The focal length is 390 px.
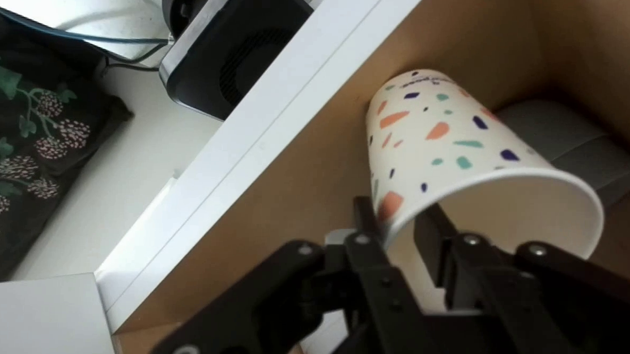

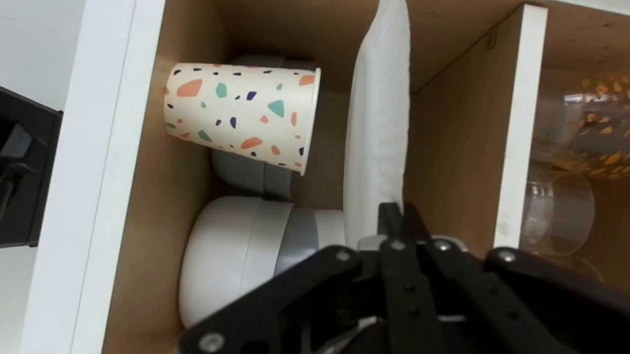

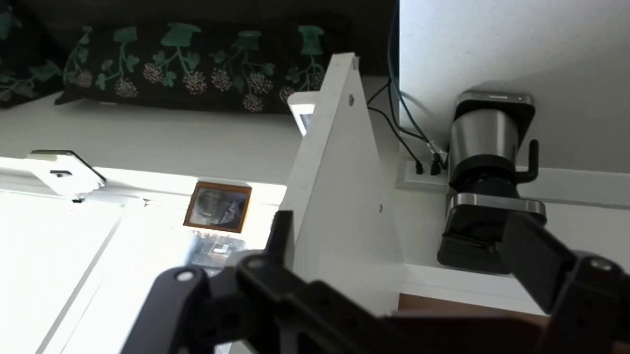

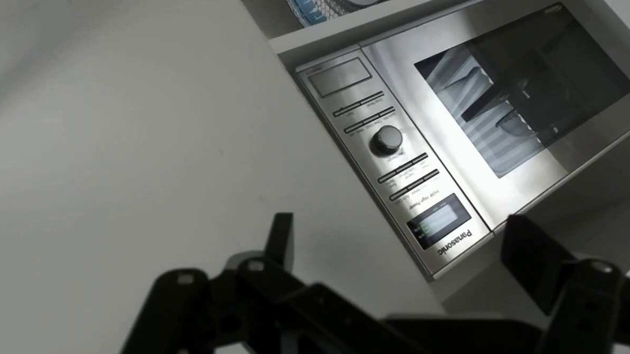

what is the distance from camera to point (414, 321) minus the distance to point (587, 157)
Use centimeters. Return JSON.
{"answer_cm": -37.7}
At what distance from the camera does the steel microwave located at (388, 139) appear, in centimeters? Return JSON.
{"answer_cm": 40.0}
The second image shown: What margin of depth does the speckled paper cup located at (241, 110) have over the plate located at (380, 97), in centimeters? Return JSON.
{"answer_cm": 11.4}
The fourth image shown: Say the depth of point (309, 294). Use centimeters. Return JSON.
{"answer_cm": 9.3}
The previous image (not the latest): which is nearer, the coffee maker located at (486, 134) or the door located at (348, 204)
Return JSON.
{"answer": "door"}
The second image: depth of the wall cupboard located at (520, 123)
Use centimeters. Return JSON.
{"answer_cm": 28.0}
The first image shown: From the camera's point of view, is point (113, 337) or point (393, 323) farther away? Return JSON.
{"answer": "point (113, 337)"}
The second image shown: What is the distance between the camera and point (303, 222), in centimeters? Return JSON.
{"answer_cm": 44.6}
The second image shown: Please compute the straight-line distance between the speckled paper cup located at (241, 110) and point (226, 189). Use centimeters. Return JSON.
{"answer_cm": 22.3}
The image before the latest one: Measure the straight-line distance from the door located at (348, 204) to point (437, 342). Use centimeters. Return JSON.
{"answer_cm": 23.0}
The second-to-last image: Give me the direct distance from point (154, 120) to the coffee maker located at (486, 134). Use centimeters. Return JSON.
{"answer_cm": 116.3}
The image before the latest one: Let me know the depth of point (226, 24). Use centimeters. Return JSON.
{"answer_cm": 138.0}
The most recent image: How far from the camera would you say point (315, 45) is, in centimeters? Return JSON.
{"answer_cm": 43.0}
